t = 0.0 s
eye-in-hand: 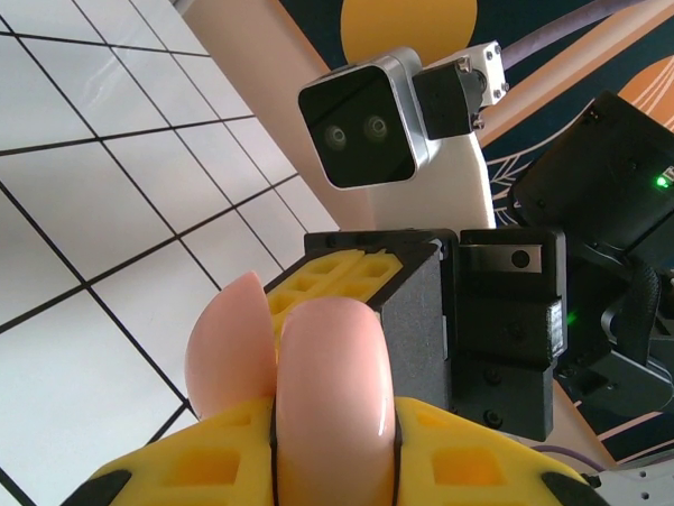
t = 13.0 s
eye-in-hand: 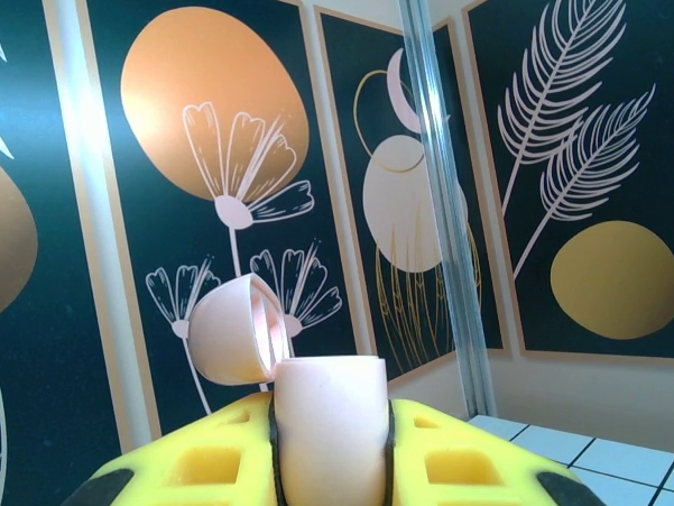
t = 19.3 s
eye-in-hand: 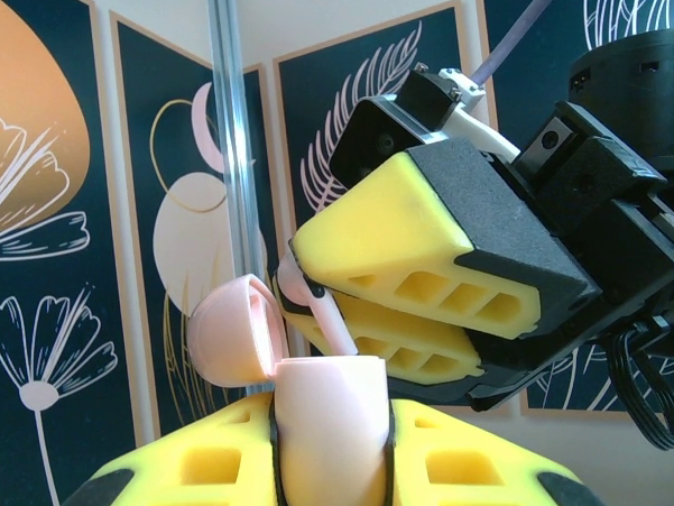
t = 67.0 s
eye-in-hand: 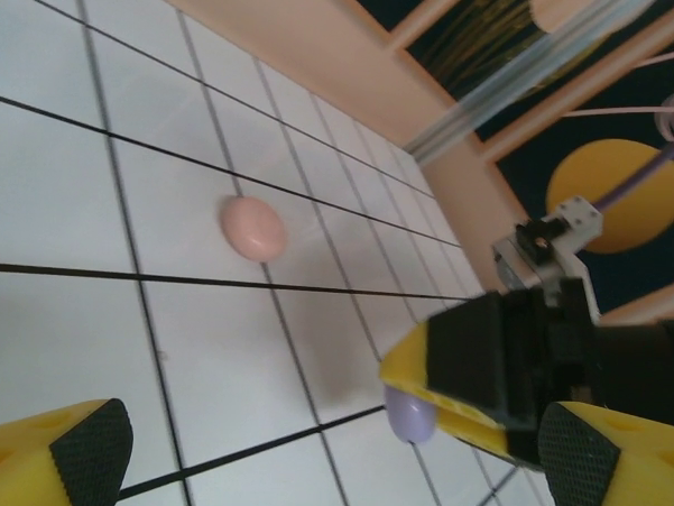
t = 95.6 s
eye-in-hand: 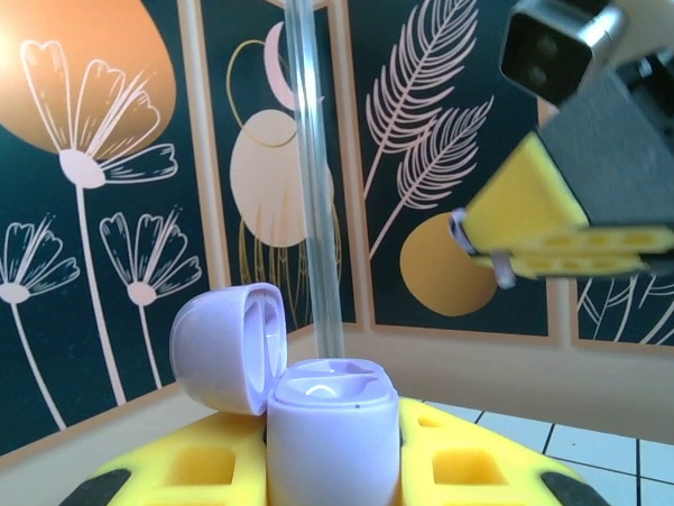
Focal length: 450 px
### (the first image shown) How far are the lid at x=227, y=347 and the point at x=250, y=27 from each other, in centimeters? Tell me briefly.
~66.0cm

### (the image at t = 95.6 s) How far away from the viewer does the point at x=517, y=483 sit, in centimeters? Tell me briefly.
I'd estimate 6.2cm.

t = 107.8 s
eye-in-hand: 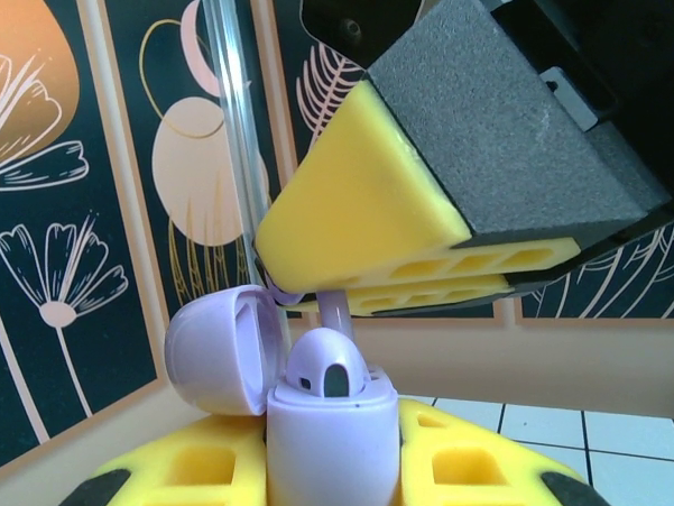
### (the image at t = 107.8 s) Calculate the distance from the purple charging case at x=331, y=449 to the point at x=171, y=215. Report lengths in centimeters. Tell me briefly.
Best guess: 66.8cm.

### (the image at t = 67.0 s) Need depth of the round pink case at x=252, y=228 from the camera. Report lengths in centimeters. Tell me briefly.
29.9cm.

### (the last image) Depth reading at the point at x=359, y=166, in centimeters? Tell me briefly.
Around 8.0cm.

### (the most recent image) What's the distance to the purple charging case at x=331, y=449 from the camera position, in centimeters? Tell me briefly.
The purple charging case at x=331, y=449 sits about 6.3cm away.

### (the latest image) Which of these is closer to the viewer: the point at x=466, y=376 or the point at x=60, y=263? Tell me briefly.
Closer: the point at x=60, y=263

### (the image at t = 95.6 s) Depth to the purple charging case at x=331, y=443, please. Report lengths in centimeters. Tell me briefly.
It's 6.0cm away.

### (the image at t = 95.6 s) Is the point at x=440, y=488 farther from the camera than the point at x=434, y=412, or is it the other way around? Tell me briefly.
It would be the point at x=434, y=412.

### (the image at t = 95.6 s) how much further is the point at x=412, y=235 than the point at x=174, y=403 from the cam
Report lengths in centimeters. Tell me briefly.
It's 18.6cm deeper.

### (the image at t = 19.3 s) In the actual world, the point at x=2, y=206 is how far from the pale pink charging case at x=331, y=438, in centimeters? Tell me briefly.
Around 51.7cm, point to point.

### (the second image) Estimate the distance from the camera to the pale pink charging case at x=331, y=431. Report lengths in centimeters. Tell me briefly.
The pale pink charging case at x=331, y=431 sits about 7.4cm away.

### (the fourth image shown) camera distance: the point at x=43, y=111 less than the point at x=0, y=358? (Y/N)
N

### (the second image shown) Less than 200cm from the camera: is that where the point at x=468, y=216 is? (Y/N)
Y

